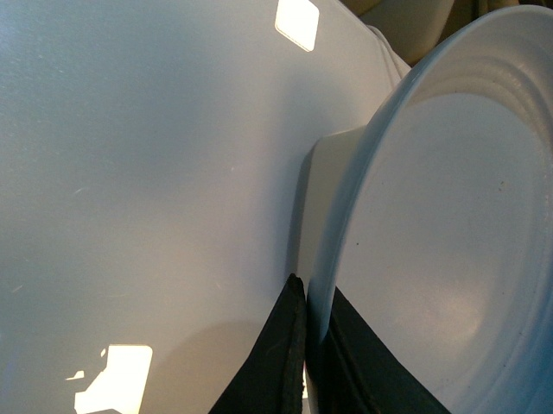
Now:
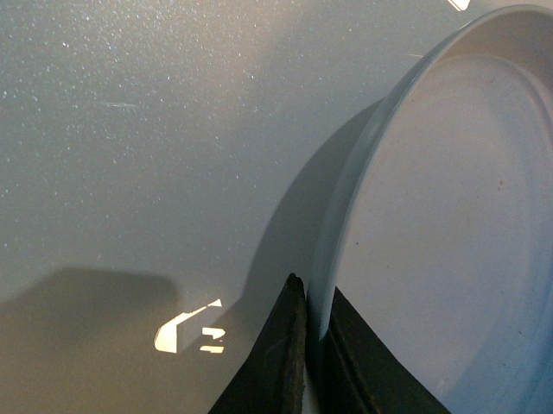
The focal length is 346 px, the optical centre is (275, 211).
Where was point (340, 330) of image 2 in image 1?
on the gripper
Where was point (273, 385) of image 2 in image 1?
on the gripper
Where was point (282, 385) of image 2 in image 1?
on the gripper
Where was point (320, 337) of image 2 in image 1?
on the gripper
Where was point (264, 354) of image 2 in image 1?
on the gripper
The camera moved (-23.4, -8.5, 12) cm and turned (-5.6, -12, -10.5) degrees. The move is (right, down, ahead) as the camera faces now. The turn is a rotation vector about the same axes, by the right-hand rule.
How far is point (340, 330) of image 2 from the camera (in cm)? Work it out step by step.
Match in image 1: it moves with the camera, so can't triangulate
Depth by eye ≈ 7.5 cm
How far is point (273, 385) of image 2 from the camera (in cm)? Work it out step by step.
Match in image 1: it moves with the camera, so can't triangulate
Depth by eye ≈ 6.2 cm
